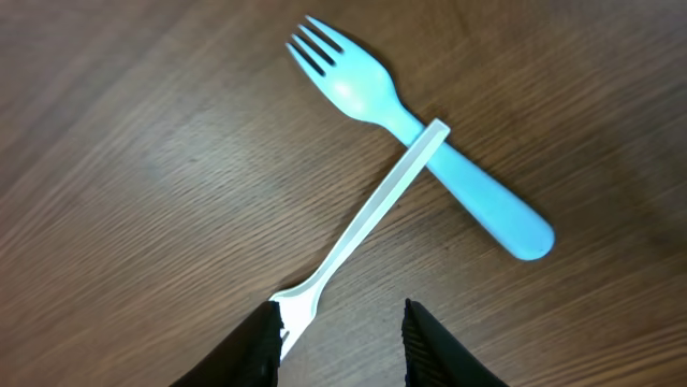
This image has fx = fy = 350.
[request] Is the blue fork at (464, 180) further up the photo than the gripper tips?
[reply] Yes
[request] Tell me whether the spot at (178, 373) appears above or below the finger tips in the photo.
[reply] Below
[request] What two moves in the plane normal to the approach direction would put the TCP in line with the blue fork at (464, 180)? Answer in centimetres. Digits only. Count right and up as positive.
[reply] +5.7, +0.6
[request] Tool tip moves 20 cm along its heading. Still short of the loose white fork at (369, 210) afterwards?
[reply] No
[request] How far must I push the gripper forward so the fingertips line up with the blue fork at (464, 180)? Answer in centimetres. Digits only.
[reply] 8.1
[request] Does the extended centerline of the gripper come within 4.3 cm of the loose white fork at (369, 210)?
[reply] Yes
